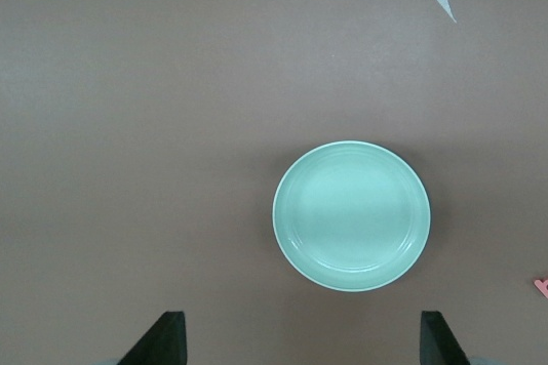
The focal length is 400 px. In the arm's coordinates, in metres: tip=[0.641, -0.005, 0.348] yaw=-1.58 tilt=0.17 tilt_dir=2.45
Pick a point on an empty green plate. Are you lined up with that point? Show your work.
Empty green plate: pixel (351, 217)
Spot straight below the gripper: (350, 159)
Error right in the picture ≈ 0.001 m
Error up in the picture ≈ -0.077 m
Picture right, in the arm's axes = (cos(yaw), sin(yaw)) = (cos(-1.58), sin(-1.58)) = (-0.009, -1.000)
Picture up, in the arm's axes = (-sin(yaw), cos(yaw)) = (1.000, -0.009)
Move = error right * picture right + error up * picture up = 0.001 * (-0.009, -1.000) + (-0.077) * (1.000, -0.009) = (-0.077, 0.000) m
Target = tip + move = (0.641, -0.005) + (-0.077, 0.000) = (0.564, -0.005) m
Length of the move = sqrt((-0.077)^2 + 0.000^2) = 0.077 m
Lined up (within 0.02 m)? 0.077 >= 0.02, so no
